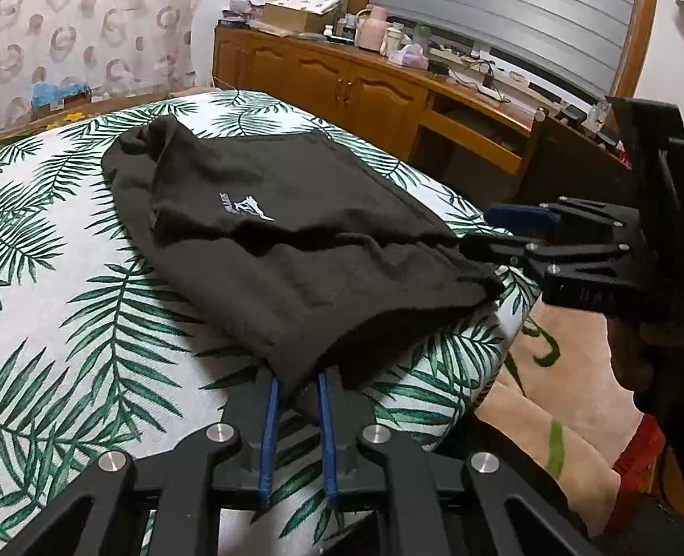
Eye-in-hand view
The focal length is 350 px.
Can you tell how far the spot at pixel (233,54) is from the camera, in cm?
170.7 centimetres
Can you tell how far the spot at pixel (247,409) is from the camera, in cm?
8.6 centimetres
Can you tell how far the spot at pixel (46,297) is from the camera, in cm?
14.4 centimetres
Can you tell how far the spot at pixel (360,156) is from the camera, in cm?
35.9 centimetres
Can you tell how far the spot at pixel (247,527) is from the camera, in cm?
10.2 centimetres
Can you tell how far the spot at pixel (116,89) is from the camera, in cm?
148.4 centimetres
